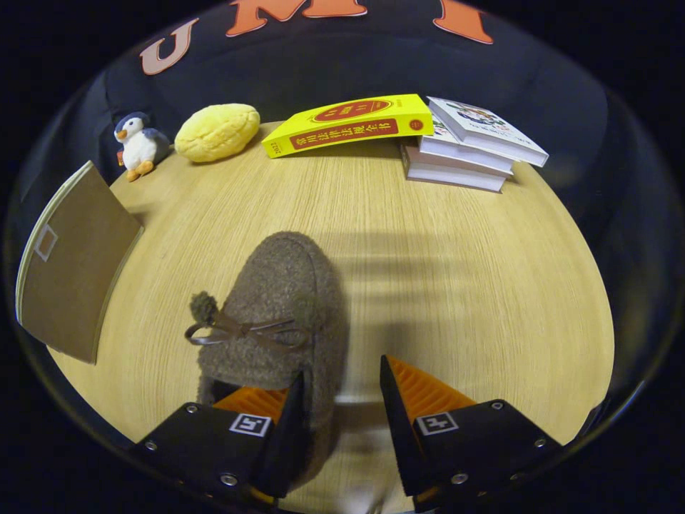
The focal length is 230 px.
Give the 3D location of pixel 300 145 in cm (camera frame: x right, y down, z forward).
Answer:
(-6.5, -19.6, 32.0)

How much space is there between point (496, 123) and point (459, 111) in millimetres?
69

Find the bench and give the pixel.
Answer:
(453, 285)

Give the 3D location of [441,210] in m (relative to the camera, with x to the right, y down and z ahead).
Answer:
(0.119, -0.066, 0.262)

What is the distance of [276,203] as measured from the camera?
281mm

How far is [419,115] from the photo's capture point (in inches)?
9.43

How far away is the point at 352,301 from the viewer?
200 mm

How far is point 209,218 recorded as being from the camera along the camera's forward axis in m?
0.28

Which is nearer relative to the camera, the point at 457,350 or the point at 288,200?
the point at 457,350

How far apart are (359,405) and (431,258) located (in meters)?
0.17

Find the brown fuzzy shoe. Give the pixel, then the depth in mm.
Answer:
(282,314), 134 mm

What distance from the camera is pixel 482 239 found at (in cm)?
23.3

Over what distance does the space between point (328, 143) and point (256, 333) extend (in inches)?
12.10

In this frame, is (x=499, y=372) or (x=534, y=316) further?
(x=534, y=316)

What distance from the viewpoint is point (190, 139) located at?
0.29m

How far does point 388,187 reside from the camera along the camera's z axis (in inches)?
11.43

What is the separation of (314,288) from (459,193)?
0.25 meters

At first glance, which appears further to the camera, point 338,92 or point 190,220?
point 338,92

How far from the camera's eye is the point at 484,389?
0.14 metres
